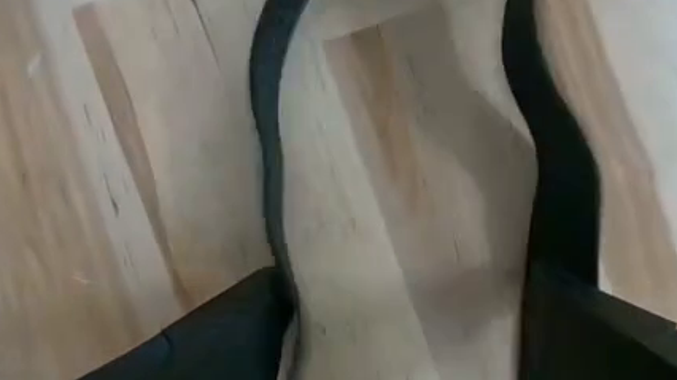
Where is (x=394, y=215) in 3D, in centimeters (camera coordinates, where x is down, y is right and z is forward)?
(0.5, 1.2, 10.8)

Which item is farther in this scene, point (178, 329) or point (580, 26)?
point (580, 26)

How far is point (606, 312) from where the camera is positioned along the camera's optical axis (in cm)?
7.8

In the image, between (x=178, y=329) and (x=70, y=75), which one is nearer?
(x=178, y=329)

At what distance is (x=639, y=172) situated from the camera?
0.11 meters

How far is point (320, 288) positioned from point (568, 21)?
78mm

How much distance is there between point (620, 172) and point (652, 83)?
0.02 metres

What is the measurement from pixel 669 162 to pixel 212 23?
10.3cm

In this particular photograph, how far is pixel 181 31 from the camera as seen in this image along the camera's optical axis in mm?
106

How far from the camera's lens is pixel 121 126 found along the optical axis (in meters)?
0.10

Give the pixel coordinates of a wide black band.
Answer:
[566,193]

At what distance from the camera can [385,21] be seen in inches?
4.24

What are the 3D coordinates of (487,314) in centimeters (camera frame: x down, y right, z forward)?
(2.7, 3.2, 10.9)

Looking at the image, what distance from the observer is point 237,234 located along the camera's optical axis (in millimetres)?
107

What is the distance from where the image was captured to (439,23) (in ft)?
0.35

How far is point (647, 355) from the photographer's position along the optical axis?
0.06 meters

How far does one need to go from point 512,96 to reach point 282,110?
0.160 feet
